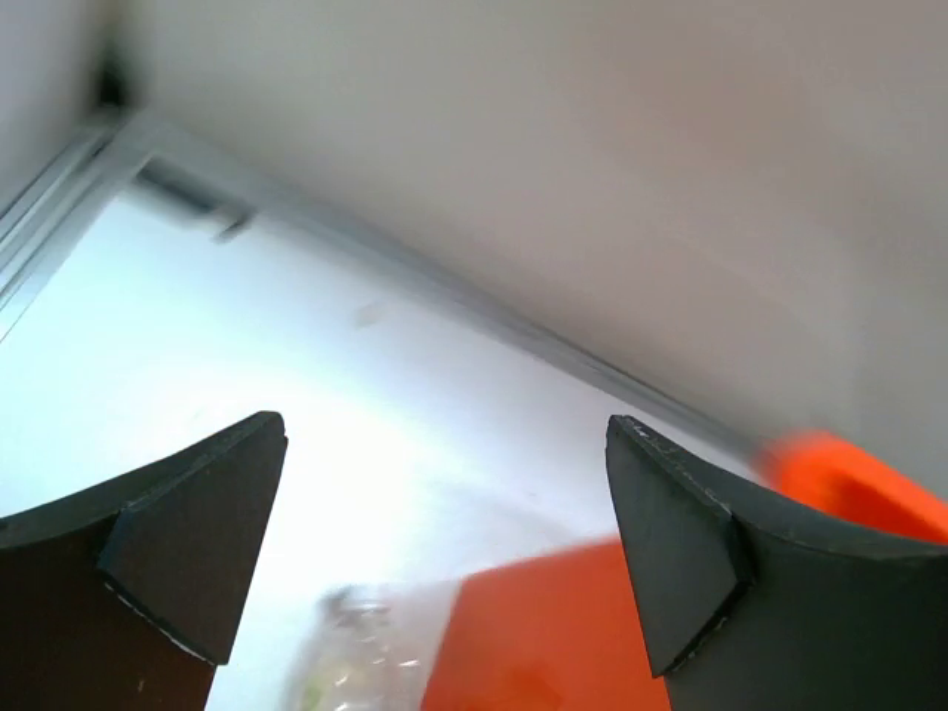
Operator: For alignment with the bottle, what lateral step should the arm take? I need it in cm.
Robot: left by 7.0 centimetres
Operator: how far till the fingertips are even with the bottle
I need it in cm.
Robot: 0.9 centimetres
